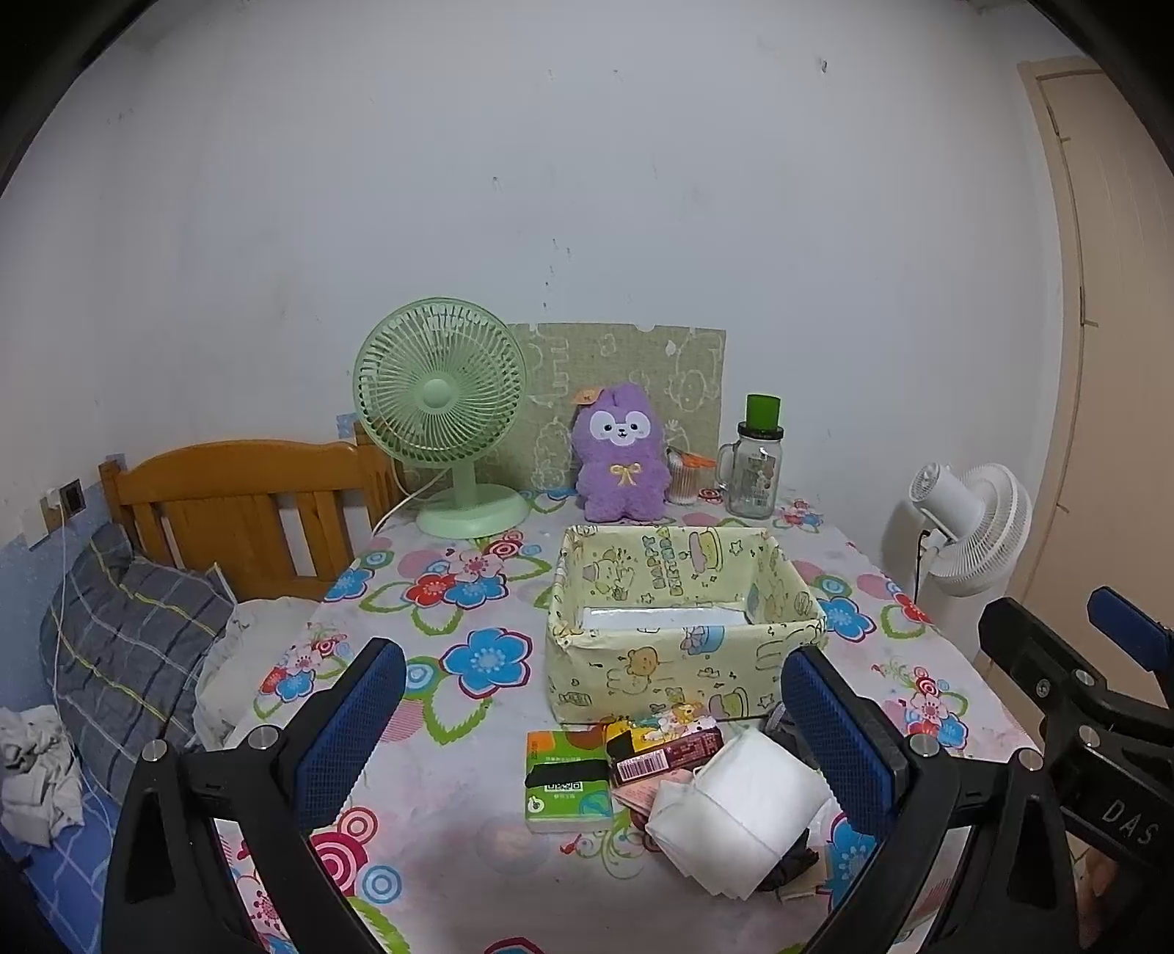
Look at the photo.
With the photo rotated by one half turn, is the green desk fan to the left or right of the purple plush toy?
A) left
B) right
B
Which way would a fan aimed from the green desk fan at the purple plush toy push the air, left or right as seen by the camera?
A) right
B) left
A
